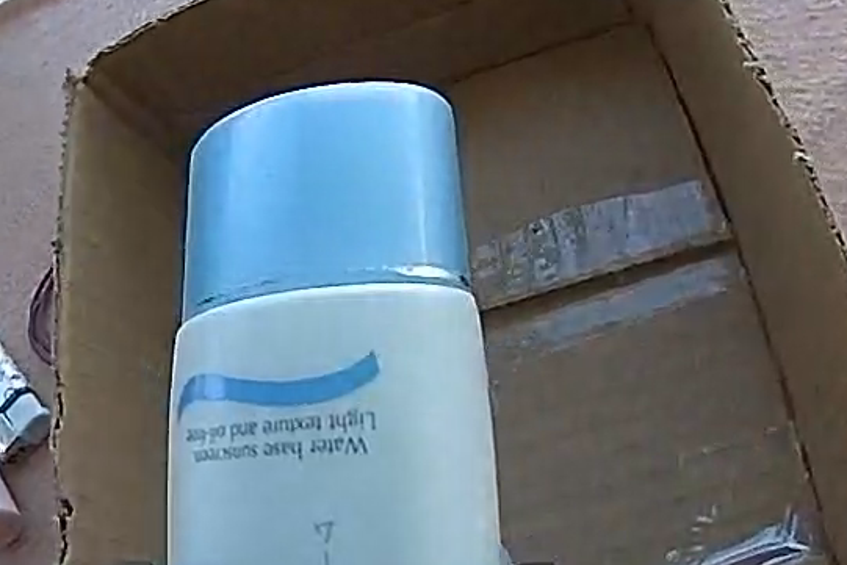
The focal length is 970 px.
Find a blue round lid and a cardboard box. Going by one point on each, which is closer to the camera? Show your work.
Blue round lid: at (312, 190), depth ≈ 10.9 cm
Cardboard box: at (695, 401), depth ≈ 21.8 cm
Compare the depths: 10.9 < 21.8
Closer: blue round lid
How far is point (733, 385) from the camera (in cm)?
21.5
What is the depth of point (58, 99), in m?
0.368
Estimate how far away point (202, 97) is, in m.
0.282
